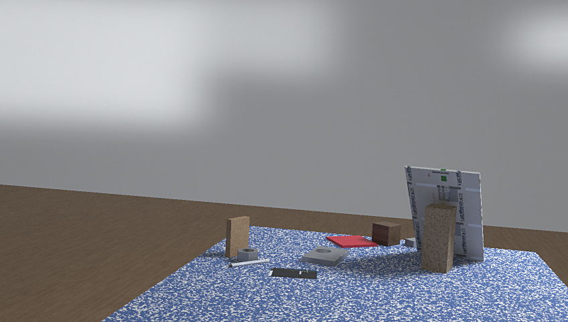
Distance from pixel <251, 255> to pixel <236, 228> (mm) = 70
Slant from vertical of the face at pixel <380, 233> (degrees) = 0
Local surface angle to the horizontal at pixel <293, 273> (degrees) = 0
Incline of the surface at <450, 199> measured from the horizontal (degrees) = 54
